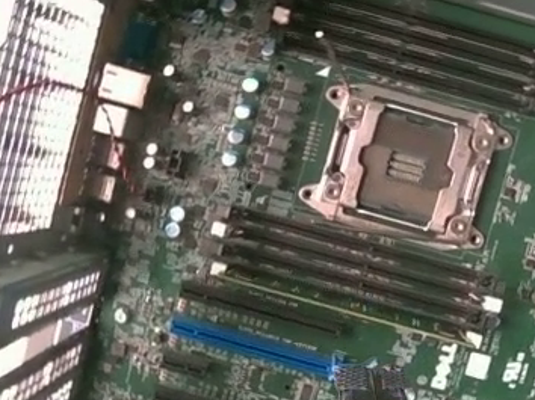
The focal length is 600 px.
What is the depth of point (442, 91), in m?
0.322
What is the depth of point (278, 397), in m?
0.333
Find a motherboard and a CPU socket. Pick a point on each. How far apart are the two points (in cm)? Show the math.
Motherboard: pixel (345, 172), depth: about 32.1 cm
CPU socket: pixel (410, 157), depth: about 32.3 cm
Offset across the image: about 3.6 cm
Depth offset = 32.3 - 32.1 = 0.2 cm
Straight-line distance = sqrt(offset across the image^2 + depth offset^2) = sqrt(3.6^2 + 0.2^2) = 3.6 cm
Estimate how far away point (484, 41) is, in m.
0.318
